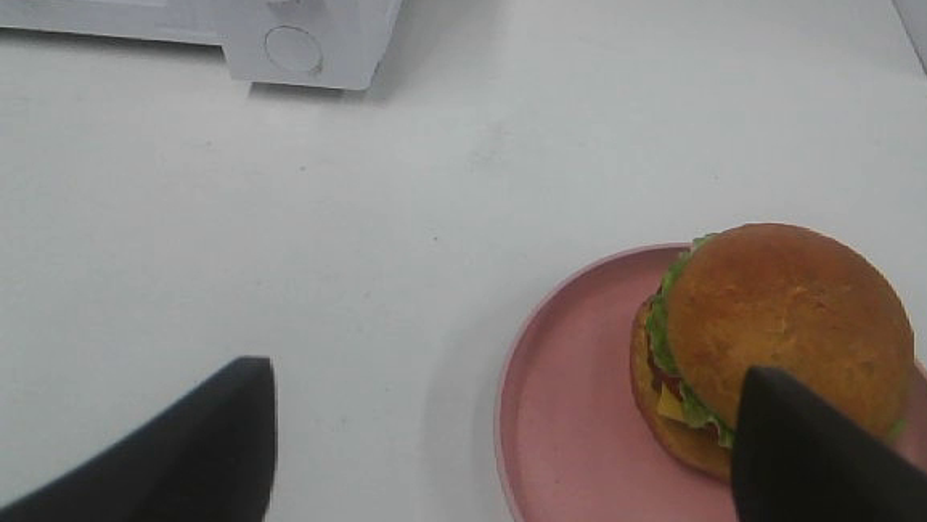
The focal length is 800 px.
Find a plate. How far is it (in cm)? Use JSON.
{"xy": [563, 416], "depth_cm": 38.0}
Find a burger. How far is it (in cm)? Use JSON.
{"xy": [779, 346], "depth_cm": 30.6}
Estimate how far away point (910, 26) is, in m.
0.617
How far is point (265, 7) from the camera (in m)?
0.486
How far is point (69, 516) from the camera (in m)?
0.072
